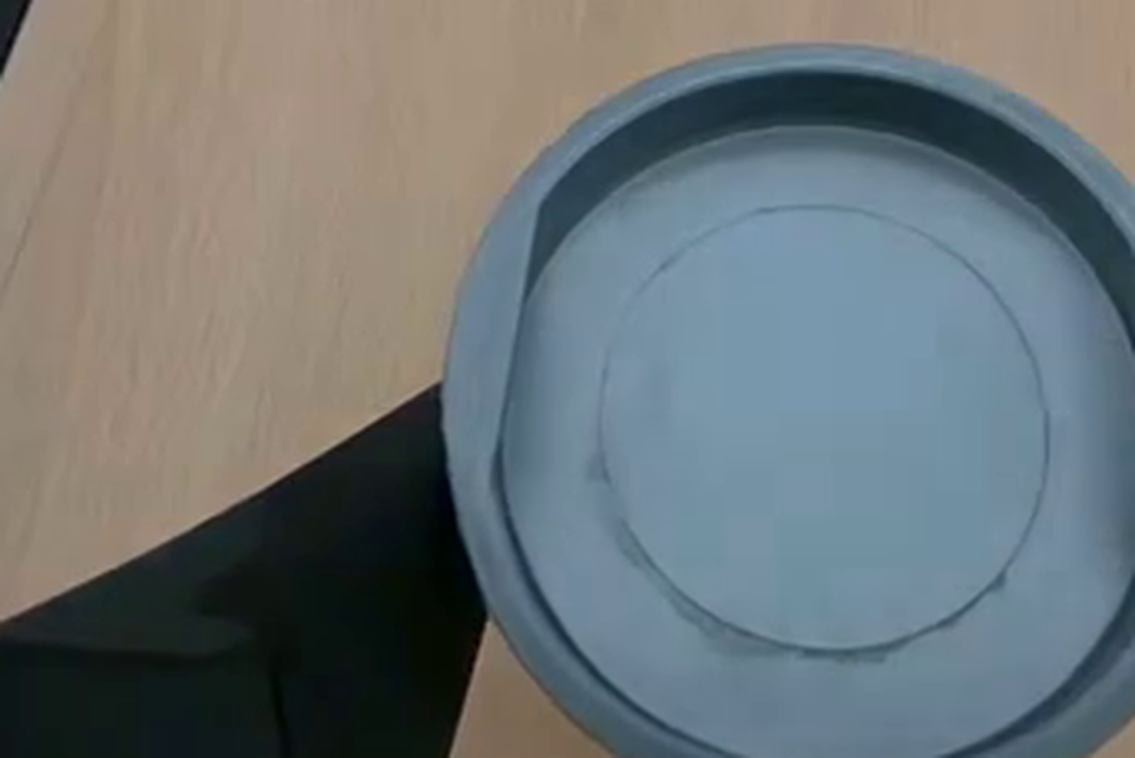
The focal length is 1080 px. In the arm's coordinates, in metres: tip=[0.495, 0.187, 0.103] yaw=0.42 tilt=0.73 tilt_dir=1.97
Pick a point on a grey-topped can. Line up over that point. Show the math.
Grey-topped can: pixel (832, 412)
Spot straight below the gripper: (822, 404)
Offset right in the picture ≈ 0.000 m
Offset up in the picture ≈ -0.003 m
Picture right, in the arm's axes = (cos(yaw), sin(yaw)) = (cos(0.42), sin(0.42)) = (0.913, 0.408)
Picture up, in the arm's axes = (-sin(yaw), cos(yaw)) = (-0.408, 0.913)
Move = offset right × picture right + offset up × picture up = 0.000 × (0.913, 0.408) + (-0.003) × (-0.408, 0.913) = (0.001, -0.003) m
New position = tip + move = (0.495, 0.187) + (0.001, -0.003) = (0.496, 0.184) m
Length of the move = √(0.001² + (-0.003)²) = 0.003 m
Already lined up (within 0.02 m)? 0.003 < 0.02, so yes
